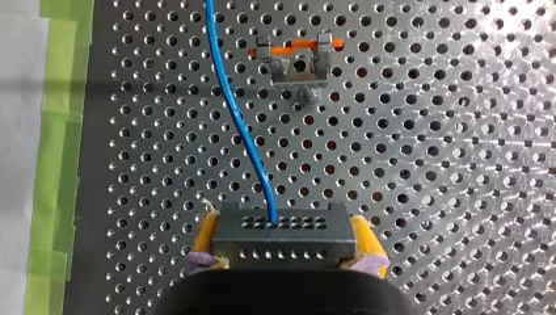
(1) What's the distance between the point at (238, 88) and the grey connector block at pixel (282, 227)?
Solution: That's roughly 23.4 cm.
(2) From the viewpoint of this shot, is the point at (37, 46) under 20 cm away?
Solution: no
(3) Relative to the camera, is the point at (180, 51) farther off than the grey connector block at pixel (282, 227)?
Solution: yes
